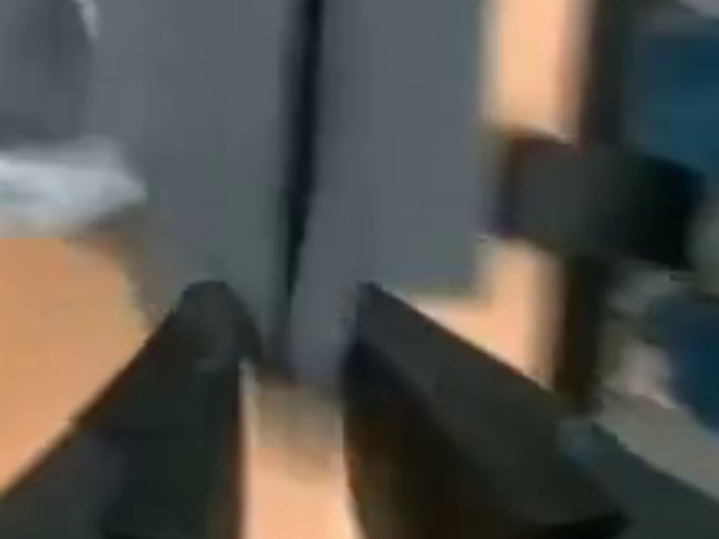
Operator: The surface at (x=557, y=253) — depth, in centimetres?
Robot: 25.2 centimetres
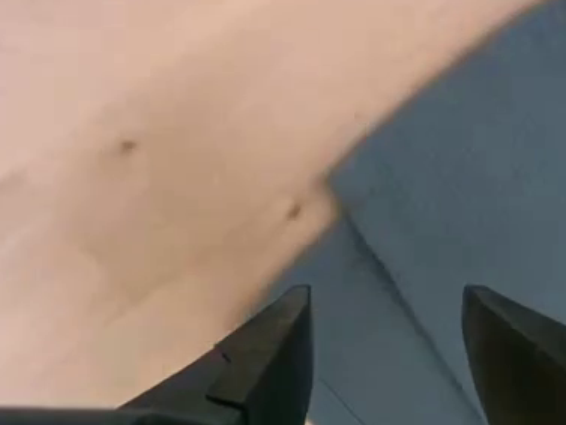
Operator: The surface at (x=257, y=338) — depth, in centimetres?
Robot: 7.9 centimetres
